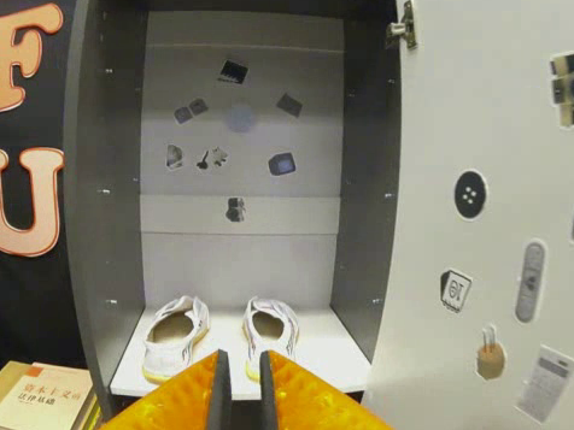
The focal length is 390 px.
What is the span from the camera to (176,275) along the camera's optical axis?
646 millimetres

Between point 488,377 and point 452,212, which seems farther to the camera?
point 452,212

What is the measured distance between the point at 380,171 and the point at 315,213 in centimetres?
20.2

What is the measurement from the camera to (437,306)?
319 mm

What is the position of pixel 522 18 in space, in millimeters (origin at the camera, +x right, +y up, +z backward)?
(162, 143, -196)

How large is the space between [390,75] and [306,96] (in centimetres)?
22.2

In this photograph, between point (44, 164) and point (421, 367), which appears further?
point (44, 164)

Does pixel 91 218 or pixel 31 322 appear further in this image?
pixel 31 322

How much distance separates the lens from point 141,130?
0.599 meters

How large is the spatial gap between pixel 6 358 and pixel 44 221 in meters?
0.488

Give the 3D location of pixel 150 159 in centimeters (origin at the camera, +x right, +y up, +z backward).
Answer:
(-22.2, 10.3, -61.0)

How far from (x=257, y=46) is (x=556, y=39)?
533mm

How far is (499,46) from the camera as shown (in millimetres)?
227

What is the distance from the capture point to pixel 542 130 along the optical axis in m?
0.204

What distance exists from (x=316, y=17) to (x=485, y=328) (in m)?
0.613

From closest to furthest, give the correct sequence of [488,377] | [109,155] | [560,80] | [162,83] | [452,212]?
[560,80] → [488,377] → [452,212] → [109,155] → [162,83]

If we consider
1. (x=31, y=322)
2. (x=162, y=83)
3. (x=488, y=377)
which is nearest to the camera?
(x=488, y=377)

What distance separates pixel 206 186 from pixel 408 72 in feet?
1.273

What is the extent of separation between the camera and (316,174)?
0.659 m

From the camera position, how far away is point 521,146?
0.224 metres

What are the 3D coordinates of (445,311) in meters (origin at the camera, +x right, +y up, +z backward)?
(0.134, -0.093, -0.305)

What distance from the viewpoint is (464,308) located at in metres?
0.280

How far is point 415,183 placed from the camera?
367 millimetres
